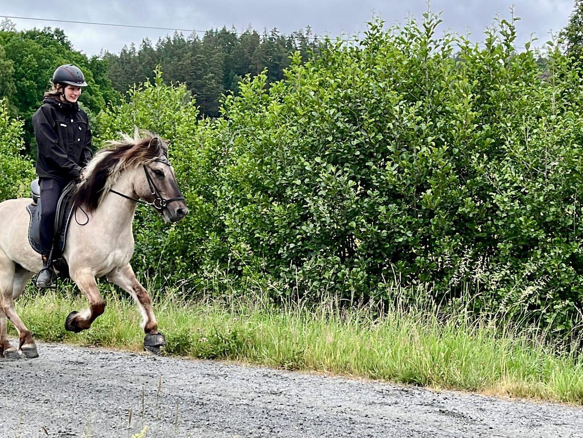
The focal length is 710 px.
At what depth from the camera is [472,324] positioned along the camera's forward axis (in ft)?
26.4

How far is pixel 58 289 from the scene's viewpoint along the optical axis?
1274 centimetres

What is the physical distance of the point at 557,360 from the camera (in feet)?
23.9

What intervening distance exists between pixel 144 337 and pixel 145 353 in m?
0.28

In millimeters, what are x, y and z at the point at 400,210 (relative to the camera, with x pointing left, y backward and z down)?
(-1389, -9027, -114)

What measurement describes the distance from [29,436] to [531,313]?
5.92m

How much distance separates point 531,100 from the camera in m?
9.08

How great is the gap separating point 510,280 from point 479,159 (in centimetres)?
155

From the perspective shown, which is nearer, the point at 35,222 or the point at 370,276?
the point at 35,222

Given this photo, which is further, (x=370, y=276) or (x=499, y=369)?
(x=370, y=276)

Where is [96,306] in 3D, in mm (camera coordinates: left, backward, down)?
(2005, -7284, 897)

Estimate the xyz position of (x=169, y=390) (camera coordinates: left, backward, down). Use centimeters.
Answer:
(101, -590, 143)

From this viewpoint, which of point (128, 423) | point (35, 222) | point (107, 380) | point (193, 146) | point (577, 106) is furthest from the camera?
point (193, 146)

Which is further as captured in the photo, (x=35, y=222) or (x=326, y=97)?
(x=326, y=97)

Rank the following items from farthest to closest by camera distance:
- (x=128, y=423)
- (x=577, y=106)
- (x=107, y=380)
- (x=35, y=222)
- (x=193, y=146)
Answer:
(x=193, y=146) > (x=577, y=106) > (x=35, y=222) > (x=107, y=380) > (x=128, y=423)

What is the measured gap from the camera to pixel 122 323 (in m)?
8.84

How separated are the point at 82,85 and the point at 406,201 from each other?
4213 mm

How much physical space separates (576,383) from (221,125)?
304 inches

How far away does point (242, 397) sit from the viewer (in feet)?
18.6

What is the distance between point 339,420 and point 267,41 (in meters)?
67.3

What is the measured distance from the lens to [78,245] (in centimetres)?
745

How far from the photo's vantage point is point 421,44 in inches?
373

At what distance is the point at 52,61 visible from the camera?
62103 mm
